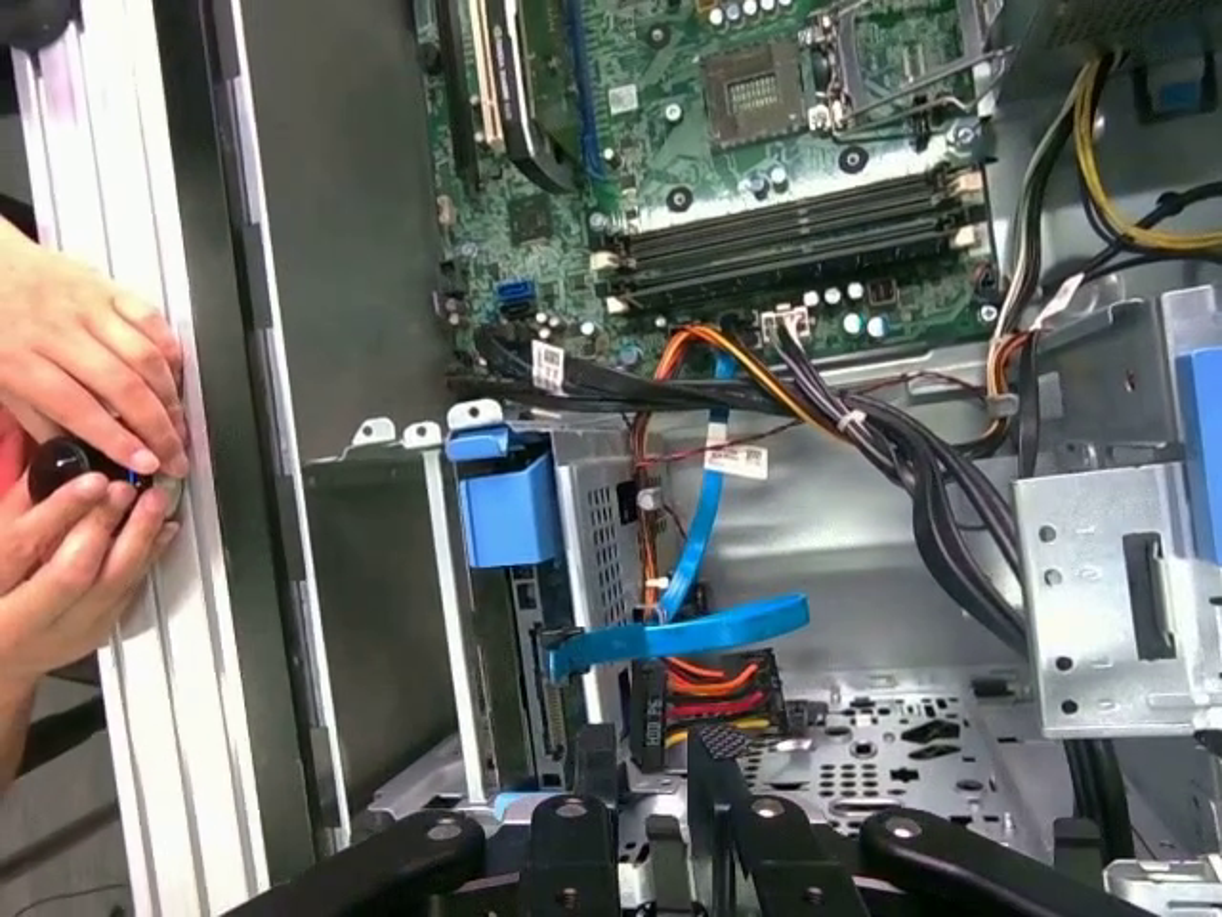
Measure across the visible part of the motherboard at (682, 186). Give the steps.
Physical size ≈ 24.7 cm
Edges: (436, 186), (984, 186)
Apparent size = 984 − 436 = 548 px
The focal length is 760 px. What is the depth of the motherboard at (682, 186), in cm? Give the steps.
Depth = focal length × physical size ÷ apparent size = 760 × 24.7 ÷ 548 = 34.3 cm
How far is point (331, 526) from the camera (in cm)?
26.7
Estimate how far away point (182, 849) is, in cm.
46.7
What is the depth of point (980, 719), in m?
0.286
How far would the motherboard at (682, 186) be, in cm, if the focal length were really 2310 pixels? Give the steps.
Depth = focal length × physical size ÷ apparent size = 2310 × 24.7 ÷ 548 = 104.1 cm
